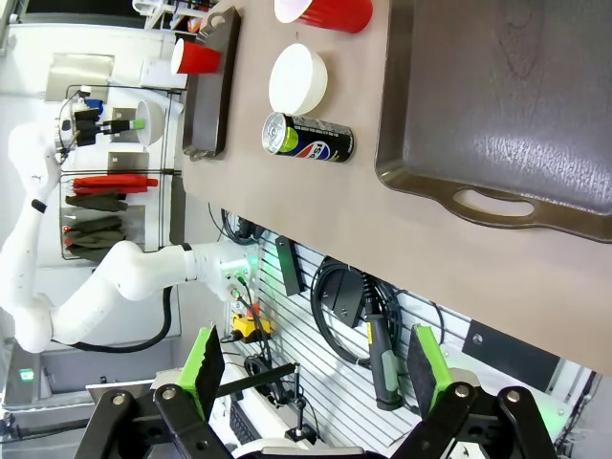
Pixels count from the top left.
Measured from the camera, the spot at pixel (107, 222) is 360 centimeters away.
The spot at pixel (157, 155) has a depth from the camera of 377 centimeters.
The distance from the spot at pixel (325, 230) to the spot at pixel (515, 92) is 33 centimeters.
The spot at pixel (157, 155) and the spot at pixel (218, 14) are 339 centimeters apart.
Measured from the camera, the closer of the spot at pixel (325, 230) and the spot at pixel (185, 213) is the spot at pixel (325, 230).
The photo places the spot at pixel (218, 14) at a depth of 77 centimeters.
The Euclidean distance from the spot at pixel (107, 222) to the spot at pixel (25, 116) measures 167 centimeters.
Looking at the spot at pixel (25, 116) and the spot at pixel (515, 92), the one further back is the spot at pixel (25, 116).
